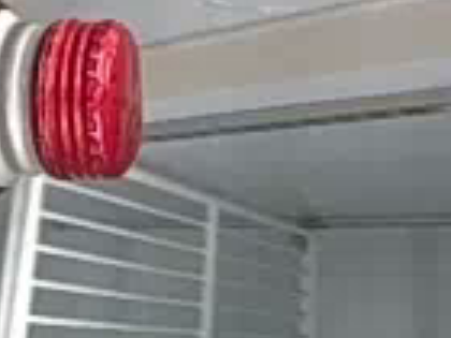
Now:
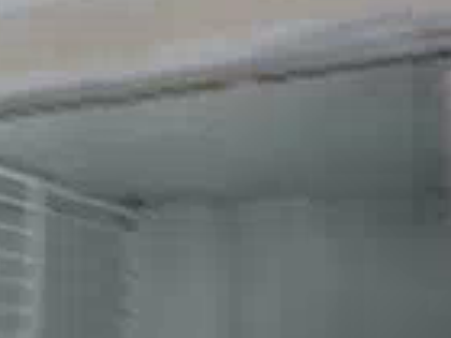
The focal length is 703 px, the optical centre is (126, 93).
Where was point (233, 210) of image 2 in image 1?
[425, 237]
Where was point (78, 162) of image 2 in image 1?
[257, 182]
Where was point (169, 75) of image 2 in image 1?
[367, 98]
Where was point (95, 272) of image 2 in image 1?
[269, 293]
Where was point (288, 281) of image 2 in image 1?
out of view
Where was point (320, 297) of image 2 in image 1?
out of view
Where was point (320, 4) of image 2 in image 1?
out of view
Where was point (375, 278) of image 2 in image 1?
out of view
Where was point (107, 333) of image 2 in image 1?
out of view
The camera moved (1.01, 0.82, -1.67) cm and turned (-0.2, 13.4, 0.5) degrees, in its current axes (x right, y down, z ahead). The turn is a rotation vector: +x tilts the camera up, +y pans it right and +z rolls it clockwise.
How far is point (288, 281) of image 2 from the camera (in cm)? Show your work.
In image 1: out of view, so can't triangulate
Estimated depth ≈ 57.2 cm
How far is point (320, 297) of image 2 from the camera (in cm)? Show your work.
In image 1: out of view, so can't triangulate
Estimated depth ≈ 55.8 cm
